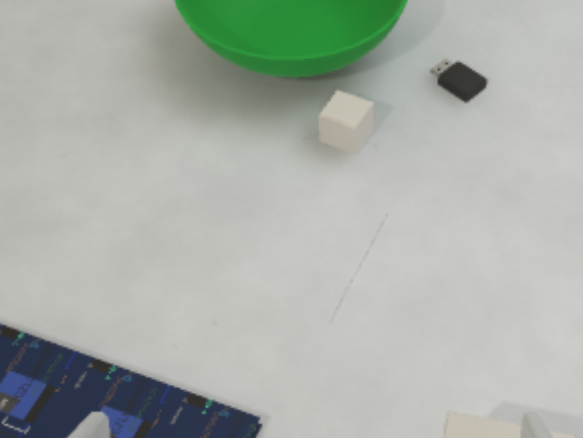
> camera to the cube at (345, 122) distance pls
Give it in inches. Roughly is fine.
Approximately 23 inches
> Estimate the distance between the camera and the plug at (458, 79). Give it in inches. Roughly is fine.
Approximately 24 inches
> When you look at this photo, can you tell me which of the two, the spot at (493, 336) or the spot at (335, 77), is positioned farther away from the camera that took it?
The spot at (335, 77)
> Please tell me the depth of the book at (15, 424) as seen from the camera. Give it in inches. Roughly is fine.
Approximately 19 inches
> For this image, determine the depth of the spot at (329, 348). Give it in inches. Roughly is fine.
Approximately 20 inches
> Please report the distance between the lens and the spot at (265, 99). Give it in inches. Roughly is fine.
Approximately 25 inches
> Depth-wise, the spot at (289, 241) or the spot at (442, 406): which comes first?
The spot at (442, 406)
